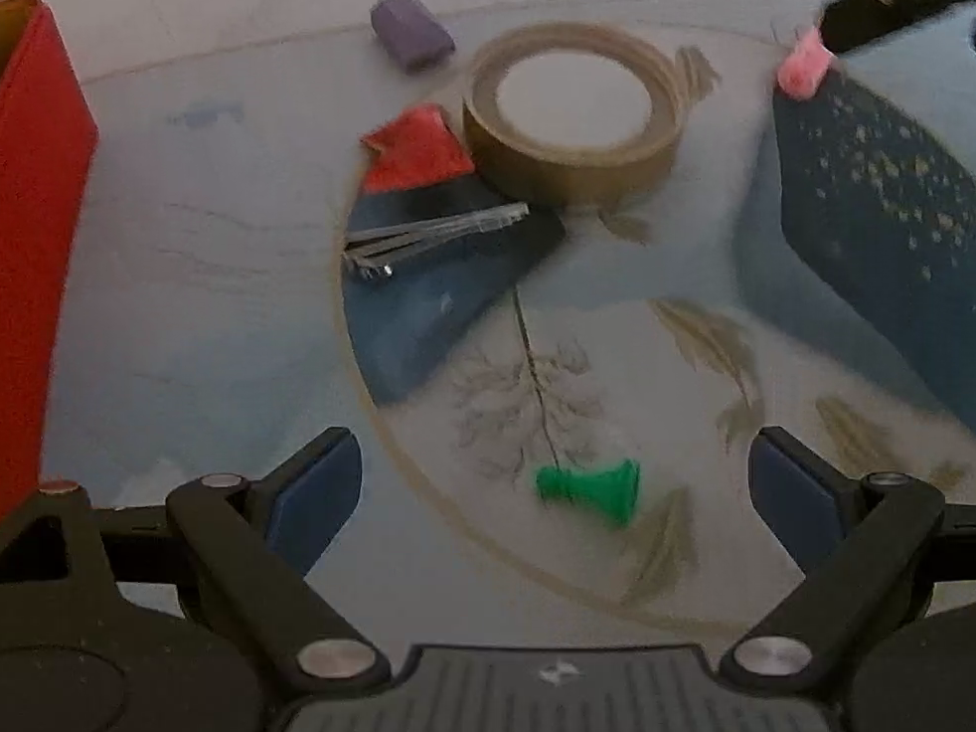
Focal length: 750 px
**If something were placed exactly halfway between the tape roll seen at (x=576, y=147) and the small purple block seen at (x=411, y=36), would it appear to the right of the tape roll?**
No

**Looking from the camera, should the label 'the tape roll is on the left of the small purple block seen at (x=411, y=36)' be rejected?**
Yes

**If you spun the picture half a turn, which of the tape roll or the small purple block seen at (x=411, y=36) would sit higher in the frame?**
The tape roll

